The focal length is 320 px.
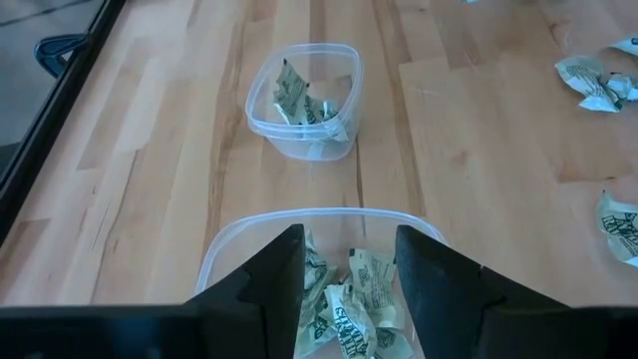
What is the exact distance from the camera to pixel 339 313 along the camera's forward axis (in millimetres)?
178

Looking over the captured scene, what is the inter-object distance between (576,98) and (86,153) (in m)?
0.466

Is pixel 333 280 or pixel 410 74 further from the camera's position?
pixel 410 74

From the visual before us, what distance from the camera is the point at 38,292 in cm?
27.7

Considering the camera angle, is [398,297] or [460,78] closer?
[398,297]

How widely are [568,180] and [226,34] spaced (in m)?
0.383

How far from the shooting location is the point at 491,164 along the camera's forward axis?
0.232 metres

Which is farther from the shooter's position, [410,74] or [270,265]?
[410,74]

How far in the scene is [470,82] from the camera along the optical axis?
27.2 cm

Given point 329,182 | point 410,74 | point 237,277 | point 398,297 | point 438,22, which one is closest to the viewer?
point 237,277

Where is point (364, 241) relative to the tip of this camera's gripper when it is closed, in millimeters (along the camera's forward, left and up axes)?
(118, -20, -23)

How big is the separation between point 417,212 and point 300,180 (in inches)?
3.77

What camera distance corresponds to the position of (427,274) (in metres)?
0.080

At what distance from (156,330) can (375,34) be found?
0.349 m

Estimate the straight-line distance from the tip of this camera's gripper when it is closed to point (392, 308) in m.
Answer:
0.097

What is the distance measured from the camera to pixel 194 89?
0.360 meters

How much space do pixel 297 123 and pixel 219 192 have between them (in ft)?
0.305

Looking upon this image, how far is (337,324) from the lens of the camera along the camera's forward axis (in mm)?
179

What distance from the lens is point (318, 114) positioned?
0.277 meters

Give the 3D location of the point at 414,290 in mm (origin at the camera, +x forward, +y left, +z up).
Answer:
(89, -25, -30)

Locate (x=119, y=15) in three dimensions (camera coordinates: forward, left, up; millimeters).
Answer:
(491, 312, 257)

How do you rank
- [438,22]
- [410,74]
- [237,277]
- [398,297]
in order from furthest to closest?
[438,22] → [410,74] → [398,297] → [237,277]

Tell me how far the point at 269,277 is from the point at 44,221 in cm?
36.3

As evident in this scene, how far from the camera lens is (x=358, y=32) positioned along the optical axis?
340 mm

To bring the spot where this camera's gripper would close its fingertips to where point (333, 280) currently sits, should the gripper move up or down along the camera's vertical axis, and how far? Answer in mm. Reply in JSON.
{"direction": "down", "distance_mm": 46}

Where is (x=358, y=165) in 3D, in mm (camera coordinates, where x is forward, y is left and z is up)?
(260, -29, 14)

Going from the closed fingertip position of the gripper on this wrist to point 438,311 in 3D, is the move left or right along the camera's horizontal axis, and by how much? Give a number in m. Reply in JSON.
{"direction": "right", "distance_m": 0.017}
